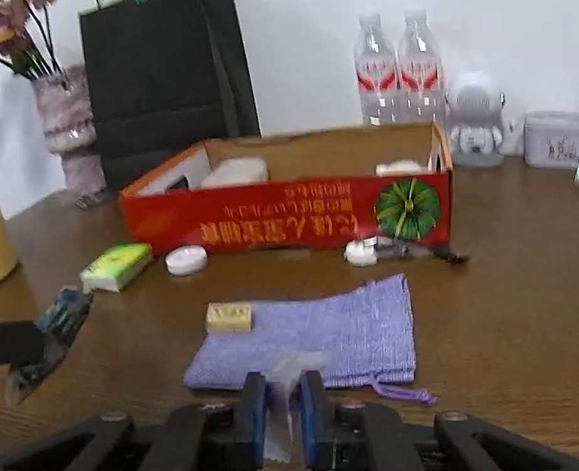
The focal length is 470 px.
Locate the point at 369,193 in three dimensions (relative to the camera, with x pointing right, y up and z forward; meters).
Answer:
(0.069, 0.036, 0.396)

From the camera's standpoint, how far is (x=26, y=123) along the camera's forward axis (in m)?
0.914

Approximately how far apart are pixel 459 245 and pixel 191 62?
456 mm

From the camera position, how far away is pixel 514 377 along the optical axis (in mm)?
240

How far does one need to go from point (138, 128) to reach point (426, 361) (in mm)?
596

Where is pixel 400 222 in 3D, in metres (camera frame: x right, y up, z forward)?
(0.098, 0.012, 0.401)

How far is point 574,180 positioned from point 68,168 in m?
0.816

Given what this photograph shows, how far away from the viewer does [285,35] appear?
693 millimetres

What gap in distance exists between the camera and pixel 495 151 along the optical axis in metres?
0.624

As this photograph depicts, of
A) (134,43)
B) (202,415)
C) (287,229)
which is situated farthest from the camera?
(134,43)

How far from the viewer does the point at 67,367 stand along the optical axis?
1.034 feet

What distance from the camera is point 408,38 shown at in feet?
2.007

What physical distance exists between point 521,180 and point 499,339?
1.111ft

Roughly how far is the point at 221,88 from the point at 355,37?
0.720 feet

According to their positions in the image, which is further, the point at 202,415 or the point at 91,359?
the point at 91,359

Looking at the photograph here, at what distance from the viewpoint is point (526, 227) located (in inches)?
16.45

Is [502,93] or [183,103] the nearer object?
[502,93]

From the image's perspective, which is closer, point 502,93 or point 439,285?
point 439,285

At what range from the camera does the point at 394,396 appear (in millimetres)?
243

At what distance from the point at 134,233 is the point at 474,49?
53.9cm

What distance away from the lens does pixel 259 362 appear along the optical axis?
11.27 inches

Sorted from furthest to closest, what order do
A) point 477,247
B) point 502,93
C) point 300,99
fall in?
1. point 300,99
2. point 502,93
3. point 477,247

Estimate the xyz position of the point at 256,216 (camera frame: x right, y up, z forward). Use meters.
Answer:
(-0.030, 0.018, 0.431)
